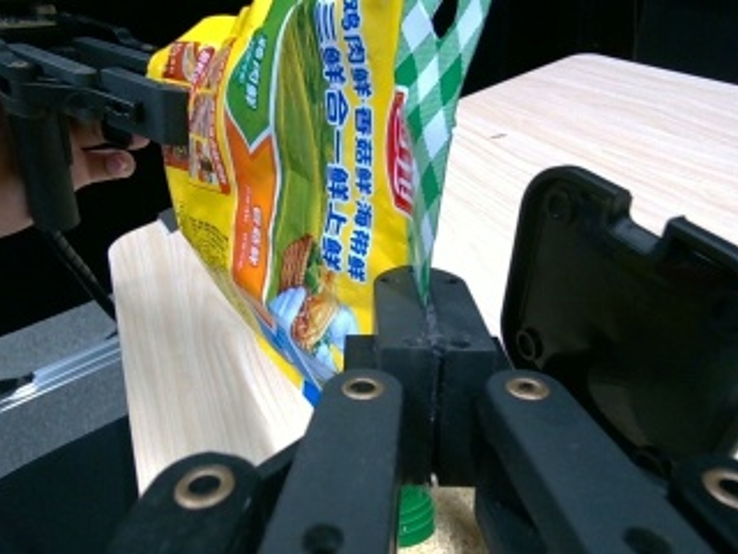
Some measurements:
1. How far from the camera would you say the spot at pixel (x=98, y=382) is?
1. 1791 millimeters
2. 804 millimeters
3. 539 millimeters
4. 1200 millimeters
4
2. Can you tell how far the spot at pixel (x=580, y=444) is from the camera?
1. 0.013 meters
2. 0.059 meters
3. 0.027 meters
2
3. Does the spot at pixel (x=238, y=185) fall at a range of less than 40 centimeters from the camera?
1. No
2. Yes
2
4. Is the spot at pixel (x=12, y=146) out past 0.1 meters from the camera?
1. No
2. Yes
2
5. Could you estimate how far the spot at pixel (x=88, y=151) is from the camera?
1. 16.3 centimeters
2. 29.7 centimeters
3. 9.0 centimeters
2
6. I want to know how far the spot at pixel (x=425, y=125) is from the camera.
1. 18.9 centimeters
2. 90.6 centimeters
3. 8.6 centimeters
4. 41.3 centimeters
3
